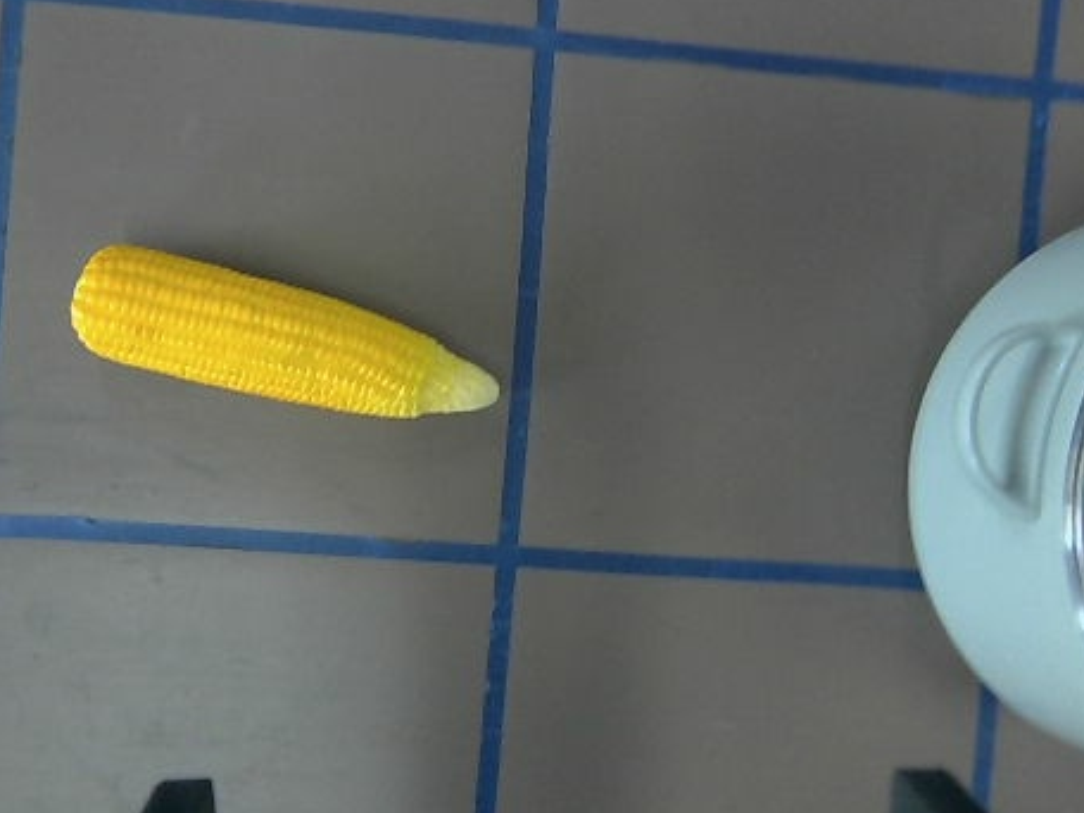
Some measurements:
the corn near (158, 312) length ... 7 inches
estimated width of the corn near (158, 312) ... 2 inches
